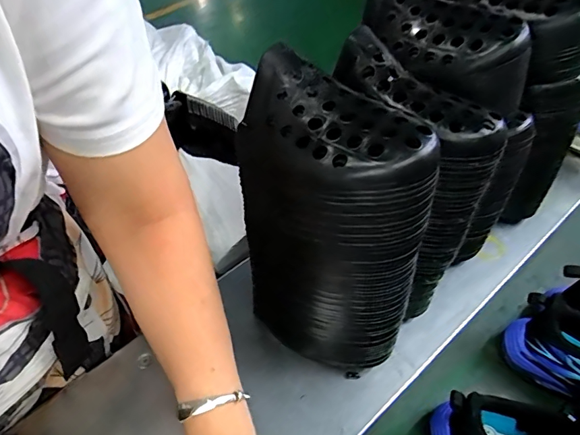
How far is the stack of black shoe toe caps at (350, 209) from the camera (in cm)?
39.9
